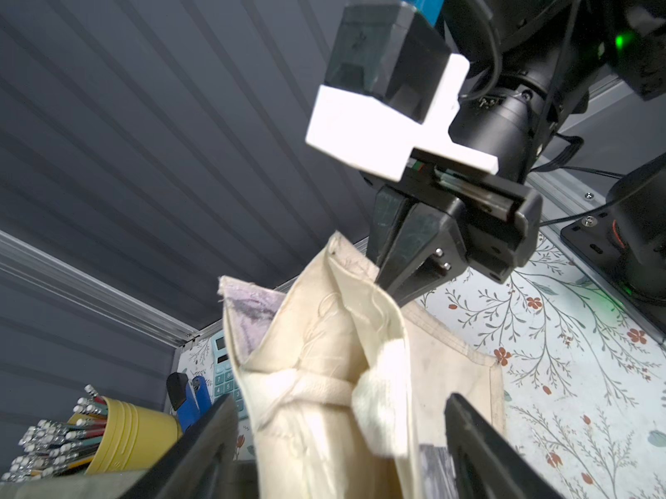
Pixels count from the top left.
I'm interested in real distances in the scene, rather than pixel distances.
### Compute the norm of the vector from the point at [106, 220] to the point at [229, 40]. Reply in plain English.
The estimated distance from the point at [229, 40] to the point at [106, 220] is 33.0 centimetres.

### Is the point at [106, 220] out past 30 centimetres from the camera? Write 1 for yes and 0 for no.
1

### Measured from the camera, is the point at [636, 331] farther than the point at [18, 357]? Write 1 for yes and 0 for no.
0

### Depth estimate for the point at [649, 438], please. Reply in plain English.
Seen from the camera, the point at [649, 438] lies at a depth of 24.7 centimetres.

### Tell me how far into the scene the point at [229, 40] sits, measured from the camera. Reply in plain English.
The distance between the lens and the point at [229, 40] is 34.6 centimetres.

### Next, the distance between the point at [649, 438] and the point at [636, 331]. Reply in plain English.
The 3D distance between the point at [649, 438] and the point at [636, 331] comes to 9.7 centimetres.

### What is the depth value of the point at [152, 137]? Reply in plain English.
The distance from the camera to the point at [152, 137] is 39.7 centimetres.

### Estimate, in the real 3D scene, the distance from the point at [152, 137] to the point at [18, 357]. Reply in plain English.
Straight-line distance, the point at [152, 137] to the point at [18, 357]: 35.3 centimetres.

